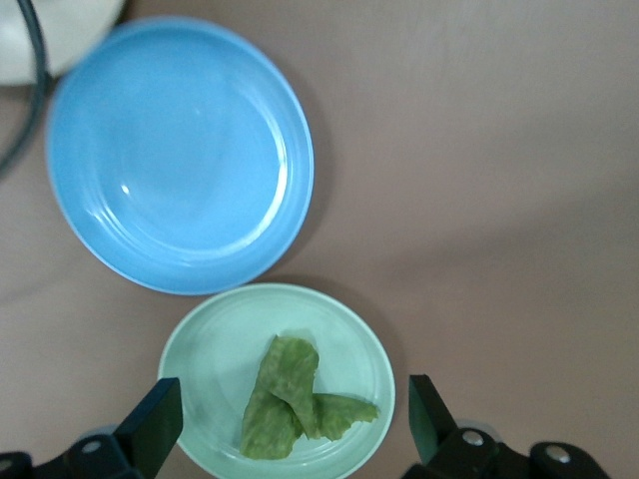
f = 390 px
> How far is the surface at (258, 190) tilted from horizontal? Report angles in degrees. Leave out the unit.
10
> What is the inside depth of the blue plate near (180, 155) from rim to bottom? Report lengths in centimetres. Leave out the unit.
2
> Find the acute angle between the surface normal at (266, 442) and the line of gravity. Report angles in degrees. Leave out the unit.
14
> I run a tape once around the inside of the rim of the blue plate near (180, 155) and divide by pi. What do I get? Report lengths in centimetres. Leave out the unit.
18
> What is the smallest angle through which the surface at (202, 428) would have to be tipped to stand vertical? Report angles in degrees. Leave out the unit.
62
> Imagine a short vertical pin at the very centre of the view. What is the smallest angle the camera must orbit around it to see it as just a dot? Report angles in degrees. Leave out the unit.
12
